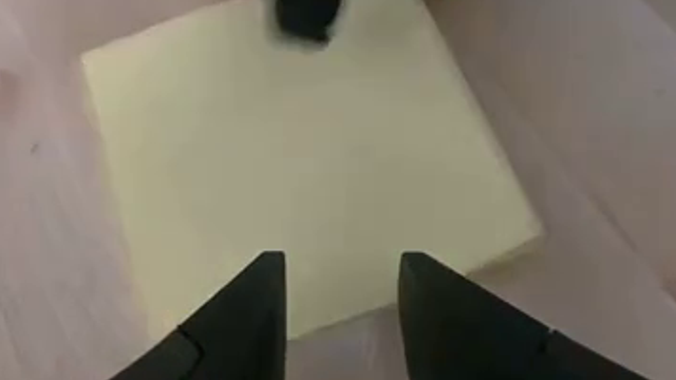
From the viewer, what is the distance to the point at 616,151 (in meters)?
0.16

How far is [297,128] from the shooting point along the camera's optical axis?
14.6 cm

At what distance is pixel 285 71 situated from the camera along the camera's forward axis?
0.15 meters

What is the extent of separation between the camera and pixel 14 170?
157 millimetres

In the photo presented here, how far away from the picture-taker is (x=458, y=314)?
0.08 m

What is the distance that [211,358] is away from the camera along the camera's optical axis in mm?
67

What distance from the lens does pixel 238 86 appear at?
0.15 meters

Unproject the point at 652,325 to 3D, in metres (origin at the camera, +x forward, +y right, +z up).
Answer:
(0.146, 0.071, -0.031)

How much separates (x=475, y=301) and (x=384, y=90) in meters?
0.07

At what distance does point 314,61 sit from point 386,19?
21 millimetres

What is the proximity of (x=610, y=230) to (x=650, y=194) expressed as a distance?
0.049 feet

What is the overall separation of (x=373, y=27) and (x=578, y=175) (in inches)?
2.46

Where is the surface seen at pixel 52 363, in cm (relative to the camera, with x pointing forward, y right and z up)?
(14.1, -6.7, -4.1)

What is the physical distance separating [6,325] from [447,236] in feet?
0.35

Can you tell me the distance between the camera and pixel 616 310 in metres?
0.15

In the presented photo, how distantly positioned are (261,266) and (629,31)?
13.2cm

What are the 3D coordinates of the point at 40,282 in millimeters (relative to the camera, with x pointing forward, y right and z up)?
(148, -74, -23)

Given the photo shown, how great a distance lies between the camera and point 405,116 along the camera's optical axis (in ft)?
0.47
